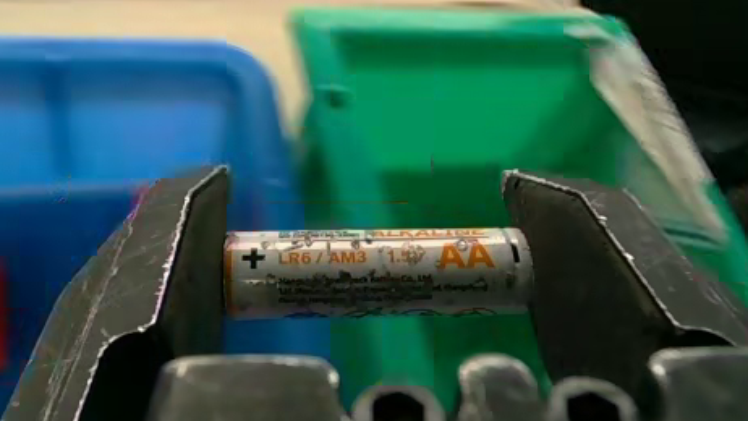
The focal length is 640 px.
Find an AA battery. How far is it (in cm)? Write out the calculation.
Location: (376, 272)
Opposite edges: (226, 275), (532, 270)
Span in the image = √((532 − 226)² + (275 − 270)²) = 306 px
Real span ≈ 4.6 cm
Distance from the camera = focal length × real span / span in the image = 640 × 4.6 / 306 = 9.6 cm
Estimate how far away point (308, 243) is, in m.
0.099
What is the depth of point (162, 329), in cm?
6.2
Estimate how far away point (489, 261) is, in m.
0.097
